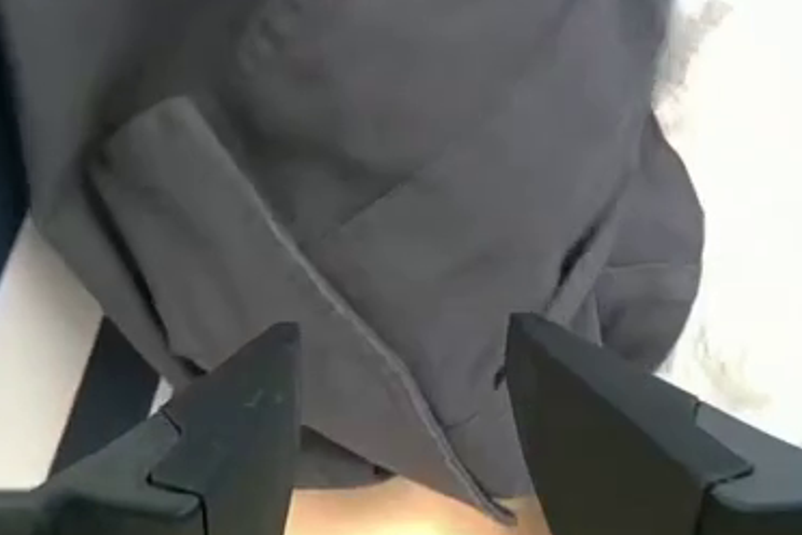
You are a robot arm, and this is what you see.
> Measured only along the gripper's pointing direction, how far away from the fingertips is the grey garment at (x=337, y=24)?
0.079 meters.
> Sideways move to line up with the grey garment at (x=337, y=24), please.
Left by 0.013 meters.
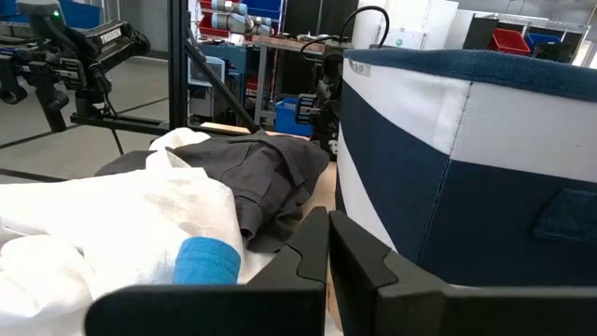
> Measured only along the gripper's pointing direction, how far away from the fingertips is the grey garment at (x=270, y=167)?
0.329 meters.
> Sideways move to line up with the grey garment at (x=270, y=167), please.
Left by 0.054 meters.
